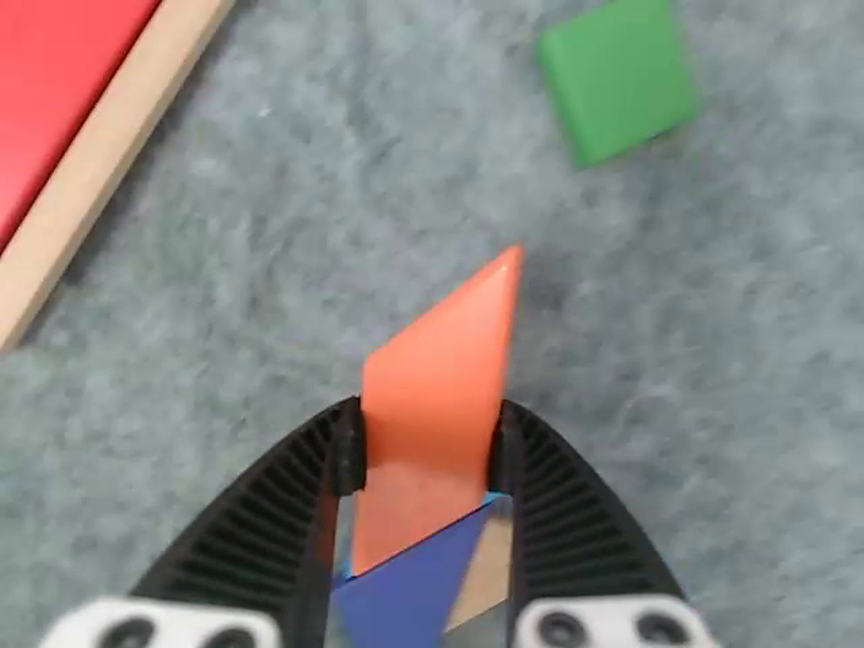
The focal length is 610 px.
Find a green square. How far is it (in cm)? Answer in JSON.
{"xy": [620, 80], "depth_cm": 16.0}
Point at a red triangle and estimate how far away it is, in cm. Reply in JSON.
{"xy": [54, 69], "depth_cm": 13.0}
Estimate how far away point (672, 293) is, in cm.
18.0
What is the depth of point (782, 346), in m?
0.190
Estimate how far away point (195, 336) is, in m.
0.153
